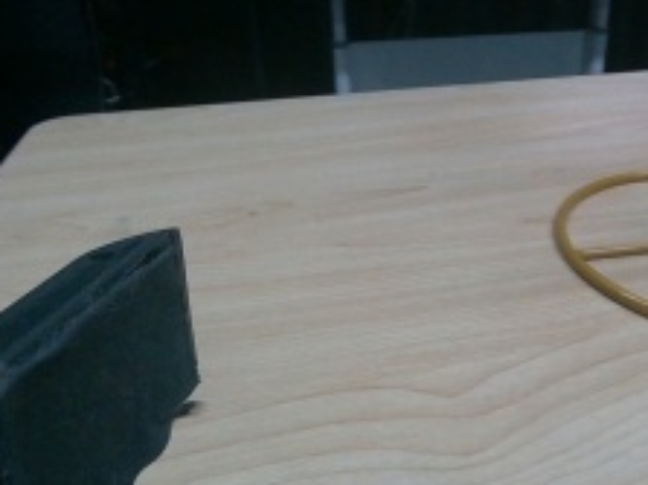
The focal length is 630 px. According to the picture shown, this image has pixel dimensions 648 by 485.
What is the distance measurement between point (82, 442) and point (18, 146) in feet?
1.387

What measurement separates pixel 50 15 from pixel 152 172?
3.329ft

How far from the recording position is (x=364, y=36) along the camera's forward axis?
5.966 ft

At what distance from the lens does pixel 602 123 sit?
1.383 feet

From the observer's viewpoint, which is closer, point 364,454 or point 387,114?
point 364,454

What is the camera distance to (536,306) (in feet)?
0.783

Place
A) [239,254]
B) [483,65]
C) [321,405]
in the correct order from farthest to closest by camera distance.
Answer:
[483,65], [239,254], [321,405]

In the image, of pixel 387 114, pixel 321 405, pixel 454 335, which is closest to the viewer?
pixel 321 405

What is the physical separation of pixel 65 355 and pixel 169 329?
0.023 metres

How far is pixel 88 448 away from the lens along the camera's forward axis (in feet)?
0.244

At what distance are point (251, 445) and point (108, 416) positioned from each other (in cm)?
12.3

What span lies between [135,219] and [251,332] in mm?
124

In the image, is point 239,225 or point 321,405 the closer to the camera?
point 321,405

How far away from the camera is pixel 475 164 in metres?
0.370

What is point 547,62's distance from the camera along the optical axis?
175.6 cm

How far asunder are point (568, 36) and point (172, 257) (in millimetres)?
1887

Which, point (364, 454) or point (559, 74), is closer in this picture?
point (364, 454)

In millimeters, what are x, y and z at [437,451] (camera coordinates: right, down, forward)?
(33, 61, 182)

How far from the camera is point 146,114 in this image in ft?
1.644

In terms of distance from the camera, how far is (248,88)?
1666 mm

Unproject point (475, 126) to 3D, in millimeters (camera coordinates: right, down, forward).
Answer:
(106, -81, 429)

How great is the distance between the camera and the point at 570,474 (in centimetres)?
16.7

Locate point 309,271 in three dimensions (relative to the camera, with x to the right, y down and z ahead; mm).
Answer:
(-5, 13, 279)
